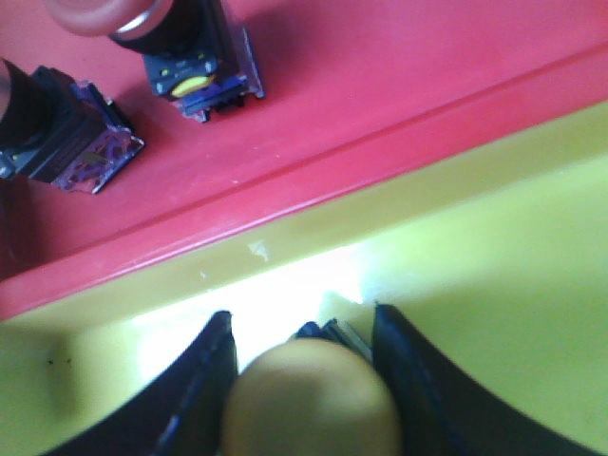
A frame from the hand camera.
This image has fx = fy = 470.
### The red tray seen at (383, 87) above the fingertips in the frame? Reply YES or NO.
YES

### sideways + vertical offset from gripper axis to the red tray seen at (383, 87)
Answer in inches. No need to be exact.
right 1 in, up 2 in

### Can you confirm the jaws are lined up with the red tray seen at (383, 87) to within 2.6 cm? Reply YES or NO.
NO

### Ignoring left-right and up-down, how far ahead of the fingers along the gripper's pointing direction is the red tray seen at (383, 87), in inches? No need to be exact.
3 in

